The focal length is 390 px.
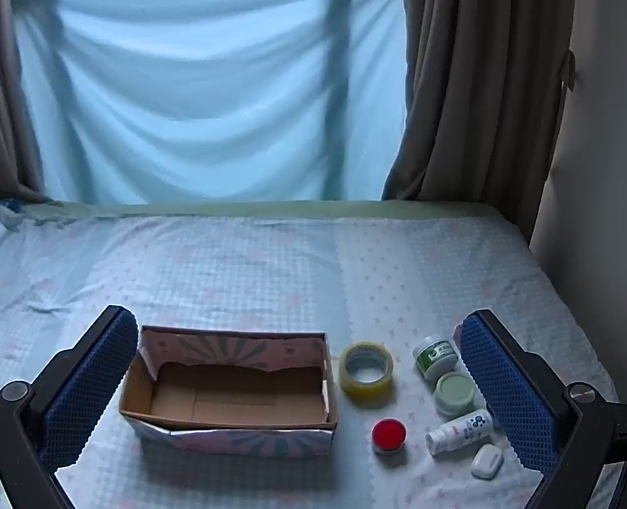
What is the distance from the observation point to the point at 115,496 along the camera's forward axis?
456mm

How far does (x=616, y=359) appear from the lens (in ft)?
2.386

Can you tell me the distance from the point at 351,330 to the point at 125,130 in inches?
38.05

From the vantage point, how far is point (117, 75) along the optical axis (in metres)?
1.008

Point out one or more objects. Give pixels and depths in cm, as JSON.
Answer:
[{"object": "pale green tin", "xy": [454, 391], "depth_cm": 60.2}, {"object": "bed", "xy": [238, 269], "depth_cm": 87.2}, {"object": "blue cloth", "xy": [207, 94], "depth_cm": 107.3}, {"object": "red round lid", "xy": [388, 434], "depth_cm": 54.6}, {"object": "yellow tape roll", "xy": [367, 372], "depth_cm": 67.9}, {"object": "open cardboard box", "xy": [232, 397], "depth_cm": 62.7}]

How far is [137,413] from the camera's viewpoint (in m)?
0.534

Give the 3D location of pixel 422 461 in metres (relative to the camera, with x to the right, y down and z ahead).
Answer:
(0.174, 0.338, 0.538)

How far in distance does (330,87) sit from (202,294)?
0.713 m

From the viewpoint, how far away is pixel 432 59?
82.3cm

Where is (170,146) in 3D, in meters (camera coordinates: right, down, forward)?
(-0.472, -0.347, 1.172)

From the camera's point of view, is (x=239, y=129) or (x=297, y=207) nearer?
(x=297, y=207)

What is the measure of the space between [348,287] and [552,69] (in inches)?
31.31

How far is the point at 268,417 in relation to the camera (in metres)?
0.602

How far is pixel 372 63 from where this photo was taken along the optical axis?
103.9 cm

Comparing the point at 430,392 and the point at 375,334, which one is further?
the point at 375,334

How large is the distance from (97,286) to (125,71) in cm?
68.2

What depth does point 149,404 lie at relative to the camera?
58.1 centimetres

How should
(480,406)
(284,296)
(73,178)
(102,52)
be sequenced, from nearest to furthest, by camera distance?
1. (480,406)
2. (284,296)
3. (102,52)
4. (73,178)
